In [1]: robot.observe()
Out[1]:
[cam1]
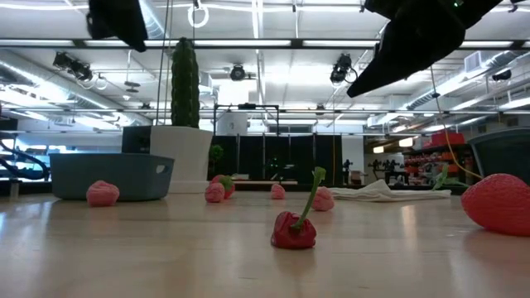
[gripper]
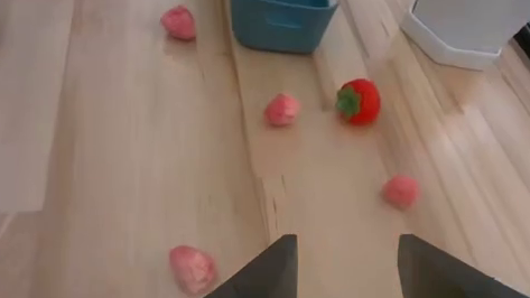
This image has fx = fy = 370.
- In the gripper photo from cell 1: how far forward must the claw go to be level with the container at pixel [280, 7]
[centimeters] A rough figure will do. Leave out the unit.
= 25
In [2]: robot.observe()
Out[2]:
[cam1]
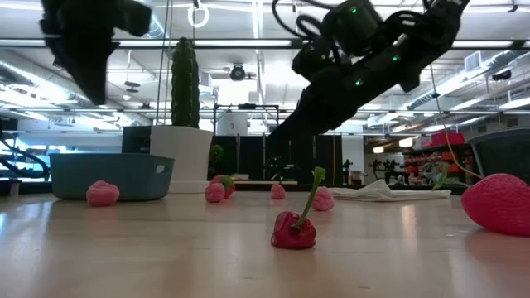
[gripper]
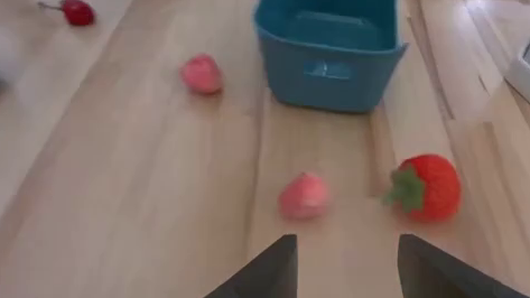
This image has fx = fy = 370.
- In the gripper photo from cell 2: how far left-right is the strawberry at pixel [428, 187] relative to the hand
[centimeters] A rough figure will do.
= 5 right
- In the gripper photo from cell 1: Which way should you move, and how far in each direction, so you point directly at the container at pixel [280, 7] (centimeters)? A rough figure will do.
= 4 left; 9 up
